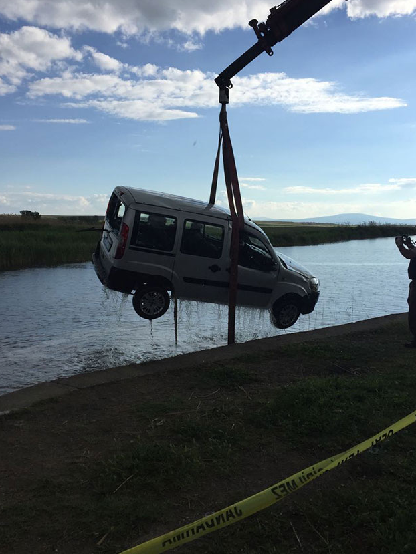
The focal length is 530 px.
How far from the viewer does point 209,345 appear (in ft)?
39.5

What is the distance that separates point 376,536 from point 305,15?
7.51 m

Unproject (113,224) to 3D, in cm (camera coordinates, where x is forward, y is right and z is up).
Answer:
(1002, -178, 98)

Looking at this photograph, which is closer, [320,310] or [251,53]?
[251,53]

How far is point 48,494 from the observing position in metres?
4.02

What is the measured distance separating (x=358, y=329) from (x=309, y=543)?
316 inches

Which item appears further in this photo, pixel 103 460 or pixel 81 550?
pixel 103 460

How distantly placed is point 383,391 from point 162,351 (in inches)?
225

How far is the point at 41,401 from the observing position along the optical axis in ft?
20.2

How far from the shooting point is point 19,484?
421cm

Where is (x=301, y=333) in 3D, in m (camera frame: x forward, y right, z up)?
(10.62, 1.87, -1.13)

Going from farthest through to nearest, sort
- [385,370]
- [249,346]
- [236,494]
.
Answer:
1. [249,346]
2. [385,370]
3. [236,494]

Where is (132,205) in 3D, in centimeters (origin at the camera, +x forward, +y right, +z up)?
(907, -128, 122)

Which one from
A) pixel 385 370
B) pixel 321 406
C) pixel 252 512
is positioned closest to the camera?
pixel 252 512

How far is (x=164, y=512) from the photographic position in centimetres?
376

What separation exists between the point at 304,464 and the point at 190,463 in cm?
96

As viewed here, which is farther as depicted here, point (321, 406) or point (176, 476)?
point (321, 406)

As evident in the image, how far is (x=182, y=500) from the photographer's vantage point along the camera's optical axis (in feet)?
12.9

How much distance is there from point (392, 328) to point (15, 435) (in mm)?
8006

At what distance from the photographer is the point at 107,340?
12.2 metres

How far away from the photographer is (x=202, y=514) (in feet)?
12.2

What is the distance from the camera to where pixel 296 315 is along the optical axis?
11.1 meters

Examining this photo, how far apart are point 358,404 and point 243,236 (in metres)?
5.07
